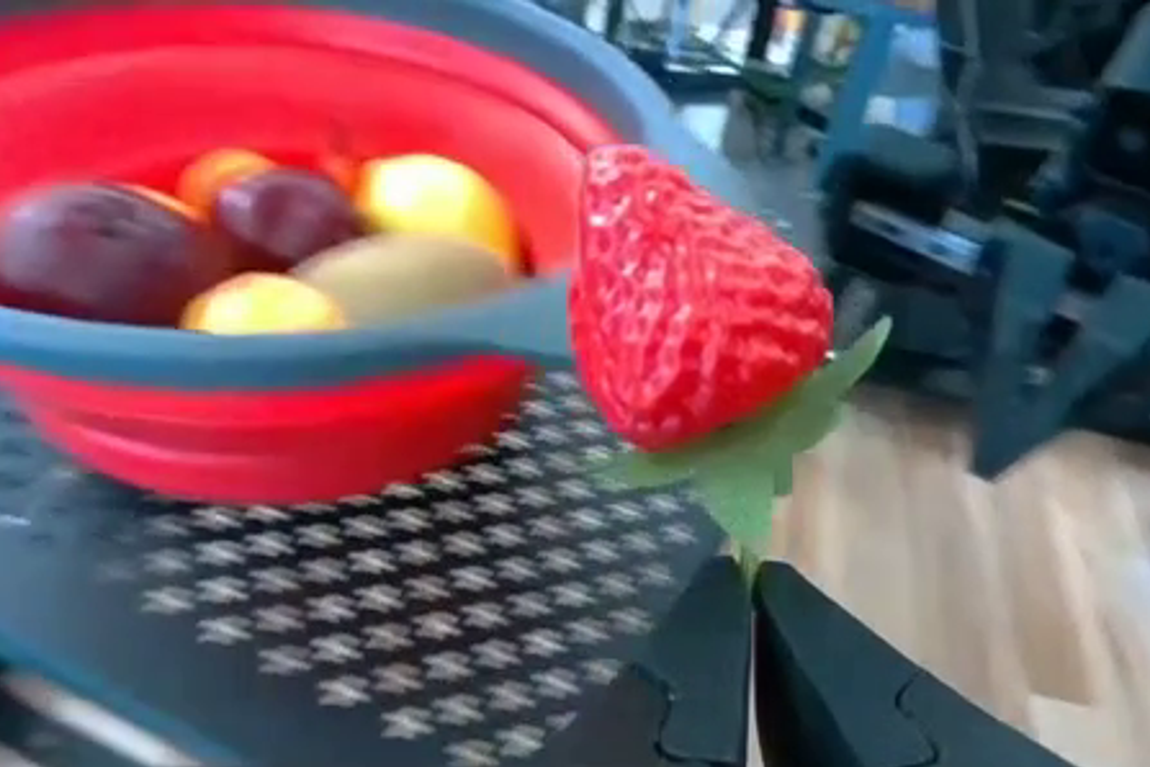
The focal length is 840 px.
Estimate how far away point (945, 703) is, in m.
0.07
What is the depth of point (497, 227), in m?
0.24
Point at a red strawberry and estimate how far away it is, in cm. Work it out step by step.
Pixel: (701, 299)
Endpoints: (569, 298), (829, 298)
Span in pixels = 829 − 569 = 260 px
Physical span ≈ 3.2 cm
Depth = focal length × physical span ÷ span in pixels = 840 × 3.2 ÷ 260 = 10.3 cm
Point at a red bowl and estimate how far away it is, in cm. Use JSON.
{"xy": [88, 93], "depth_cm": 22.7}
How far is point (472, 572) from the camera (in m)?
0.21
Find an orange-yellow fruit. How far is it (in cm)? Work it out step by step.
Pixel: (261, 304)
Endpoints: (191, 303), (335, 303)
Span in pixels = 335 − 191 = 144 px
Physical span ≈ 2.8 cm
Depth = focal length × physical span ÷ span in pixels = 840 × 2.8 ÷ 144 = 16.3 cm
